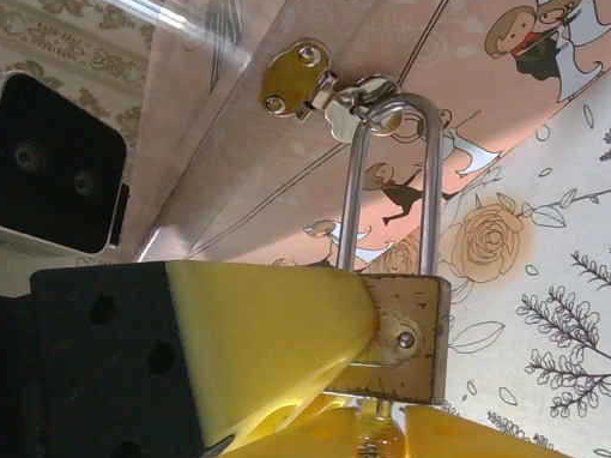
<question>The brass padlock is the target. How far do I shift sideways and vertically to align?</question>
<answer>right 0.5 cm; up 1.5 cm</answer>
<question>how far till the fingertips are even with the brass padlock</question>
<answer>~1.1 cm</answer>
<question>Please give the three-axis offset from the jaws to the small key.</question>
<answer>left 0.1 cm; down 0.6 cm; back 0.0 cm</answer>
